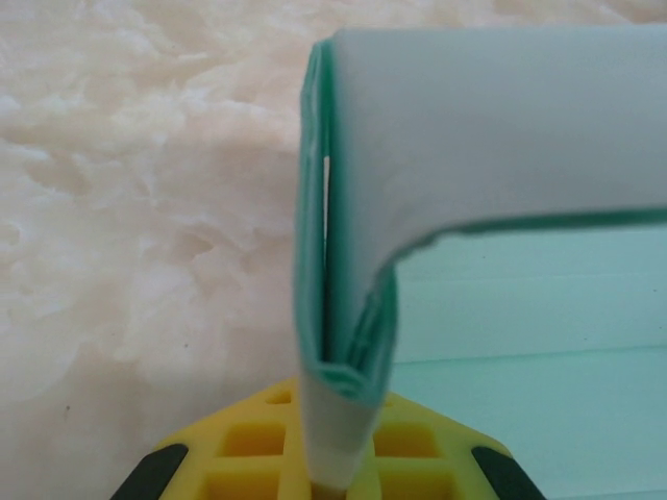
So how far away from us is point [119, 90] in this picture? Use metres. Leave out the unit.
0.186

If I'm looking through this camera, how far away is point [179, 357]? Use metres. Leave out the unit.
0.131

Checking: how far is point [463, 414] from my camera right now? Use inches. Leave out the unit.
4.9

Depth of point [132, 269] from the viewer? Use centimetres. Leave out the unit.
14.5

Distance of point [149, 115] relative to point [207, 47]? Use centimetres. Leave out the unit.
5.3

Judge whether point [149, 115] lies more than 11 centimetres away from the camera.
Yep.

